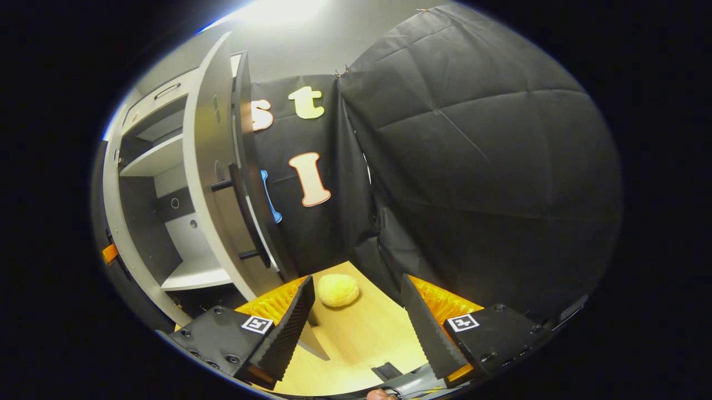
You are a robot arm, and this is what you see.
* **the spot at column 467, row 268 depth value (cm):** 54
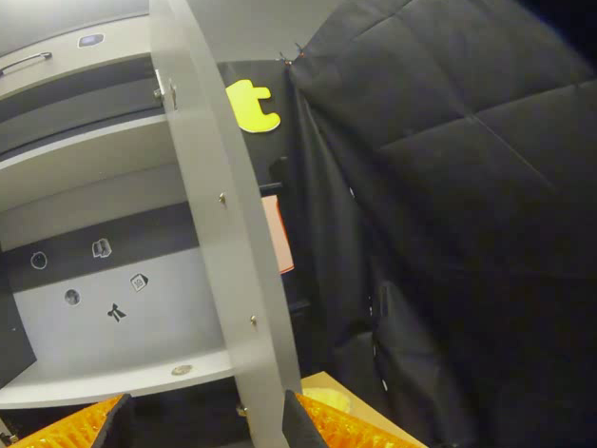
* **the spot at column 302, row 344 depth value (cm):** 95
